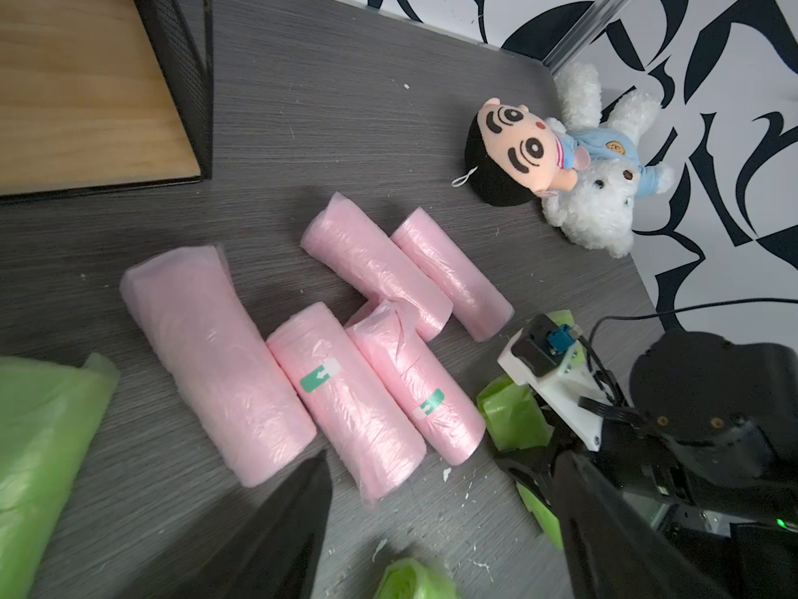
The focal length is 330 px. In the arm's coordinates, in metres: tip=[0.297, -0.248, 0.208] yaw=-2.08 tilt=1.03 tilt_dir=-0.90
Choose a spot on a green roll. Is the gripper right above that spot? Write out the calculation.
Green roll: pixel (409, 581)
Where the gripper would land: (296, 465)
Error right in the image ≈ 0.080 m
Error up in the image ≈ -0.067 m
Image right, in the arm's axes = (cos(yaw), sin(yaw)) = (cos(-2.08), sin(-2.08)) = (-0.487, -0.873)
Image up, in the arm's axes = (-sin(yaw), cos(yaw)) = (0.873, -0.487)
Move = error right × image right + error up × image up = 0.080 × (-0.487, -0.873) + (-0.067) × (0.873, -0.487) = (-0.097, -0.037) m
Goal = tip + move = (0.297, -0.248) + (-0.097, -0.037) = (0.200, -0.285) m
Length of the move = √((-0.097)² + (-0.037)²) = 0.104 m
Lined up (within 0.02 m)? 0.104 ≥ 0.02, so no
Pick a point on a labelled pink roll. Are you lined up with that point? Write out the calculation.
Labelled pink roll: pixel (190, 315)
Where the gripper would land: (296, 465)
Error right in the image ≈ -0.082 m
Error up in the image ≈ 0.075 m
Image right, in the arm's axes = (cos(yaw), sin(yaw)) = (cos(-2.08), sin(-2.08)) = (-0.487, -0.873)
Image up, in the arm's axes = (-sin(yaw), cos(yaw)) = (0.873, -0.487)
Move = error right × image right + error up × image up = -0.082 × (-0.487, -0.873) + 0.075 × (0.873, -0.487) = (0.105, 0.035) m
Goal = tip + move = (0.297, -0.248) + (0.105, 0.035) = (0.402, -0.213) m
Length of the move = √(0.105² + 0.035²) = 0.111 m
Lined up (within 0.02 m)? 0.111 ≥ 0.02, so no
